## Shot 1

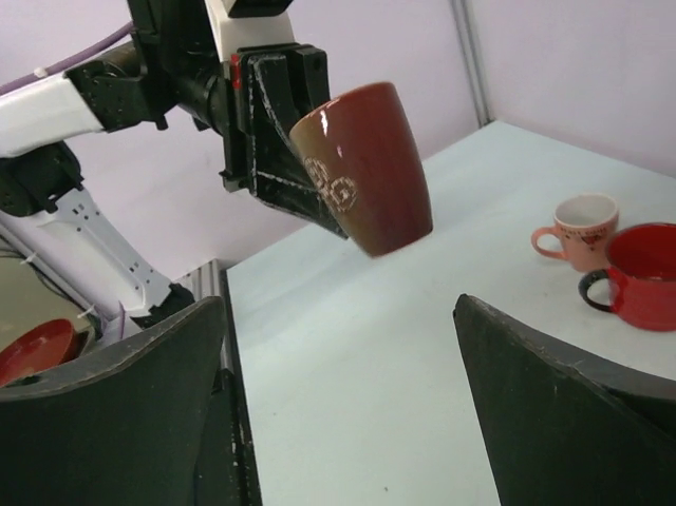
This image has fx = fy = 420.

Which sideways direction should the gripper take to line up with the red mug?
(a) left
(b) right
(b)
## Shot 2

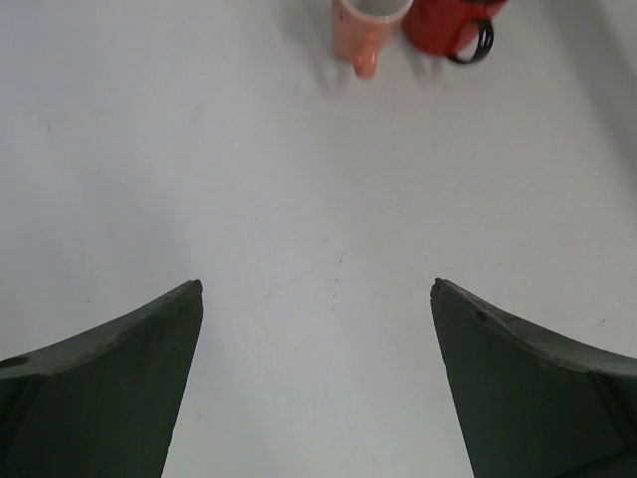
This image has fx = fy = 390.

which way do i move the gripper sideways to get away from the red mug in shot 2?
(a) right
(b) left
(b)
